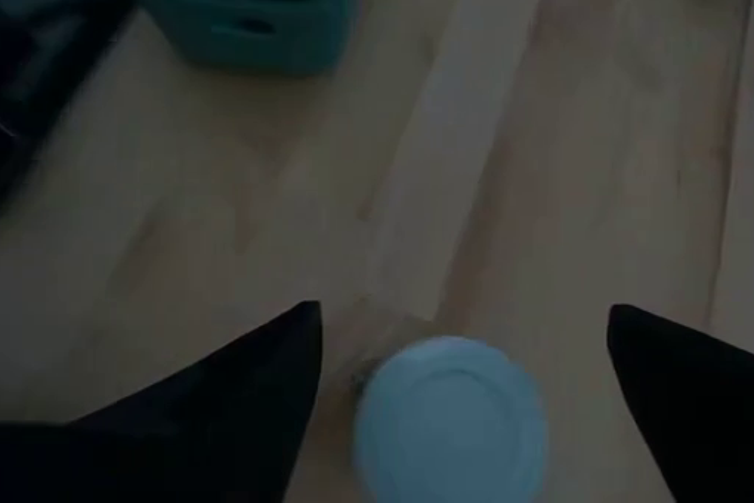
To line the gripper up with the round white lid seen at (451, 443), it needs to move 0.005 metres to the left.
In gripper coordinates, the vertical delta from the gripper's pointing axis to the round white lid seen at (451, 443) is 0.024 metres down.
